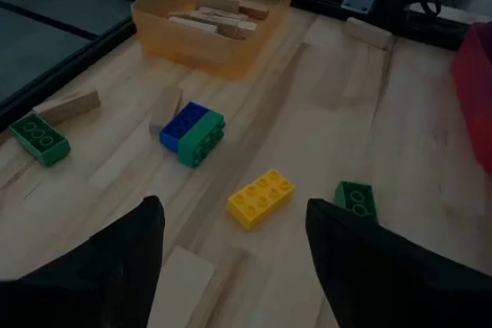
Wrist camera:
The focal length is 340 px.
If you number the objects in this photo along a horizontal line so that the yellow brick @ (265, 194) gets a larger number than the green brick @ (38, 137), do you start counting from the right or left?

left

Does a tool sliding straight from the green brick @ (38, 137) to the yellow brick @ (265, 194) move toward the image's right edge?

yes

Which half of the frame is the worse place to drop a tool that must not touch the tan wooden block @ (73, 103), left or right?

left

